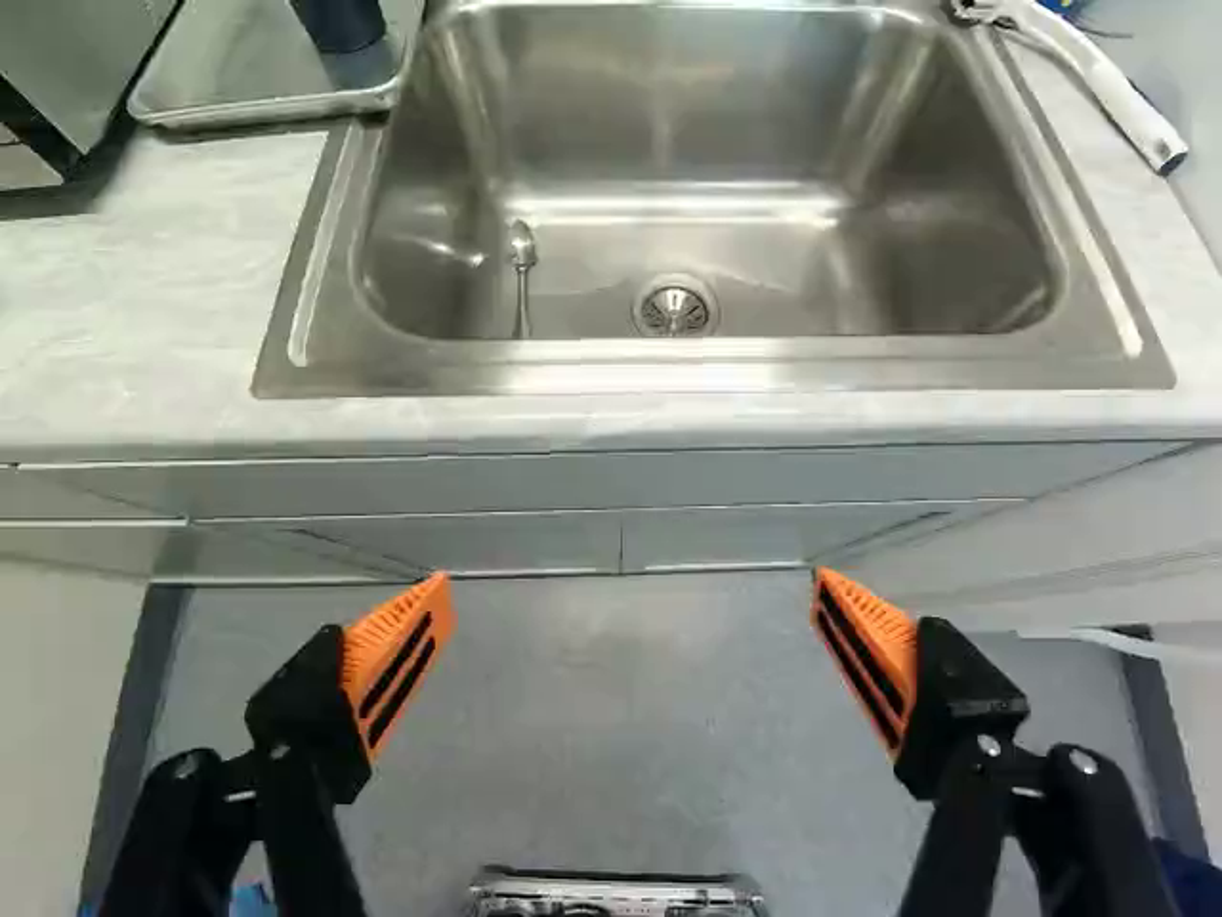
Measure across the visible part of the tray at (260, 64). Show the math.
Physical size ≈ 21.9 cm
Endpoints: (147, 64), (401, 64)
Apparent size = 401 - 147 = 254 px
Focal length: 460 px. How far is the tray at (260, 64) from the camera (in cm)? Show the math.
Distance from the camera = focal length · physical size / apparent size = 460 · 21.9 / 254 = 39.7 cm
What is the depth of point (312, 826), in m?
0.09
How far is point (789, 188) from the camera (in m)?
0.62
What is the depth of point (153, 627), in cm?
100.2
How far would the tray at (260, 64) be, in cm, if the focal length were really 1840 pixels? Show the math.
Distance from the camera = focal length · physical size / apparent size = 1840 · 21.9 / 254 = 158.6 cm
